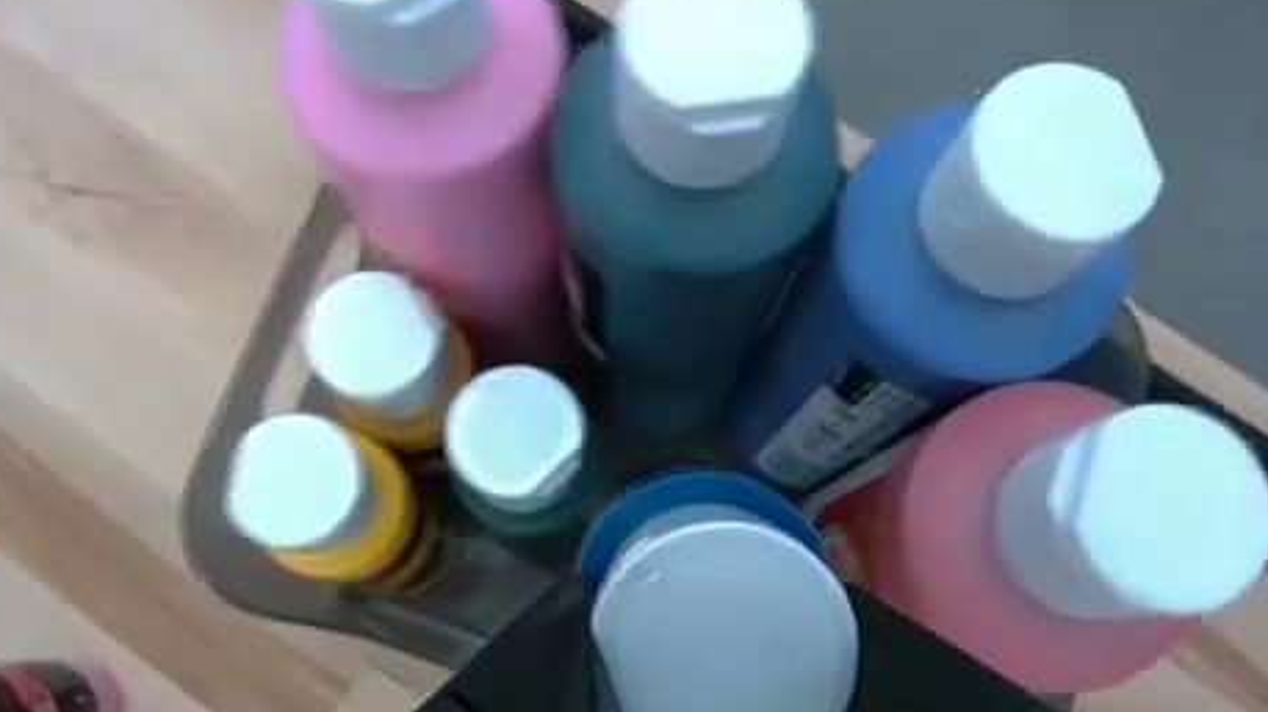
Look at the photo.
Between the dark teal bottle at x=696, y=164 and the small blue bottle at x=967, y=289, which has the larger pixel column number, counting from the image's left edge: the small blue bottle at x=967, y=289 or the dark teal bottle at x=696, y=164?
the small blue bottle
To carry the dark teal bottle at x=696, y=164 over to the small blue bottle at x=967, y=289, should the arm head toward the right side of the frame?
yes
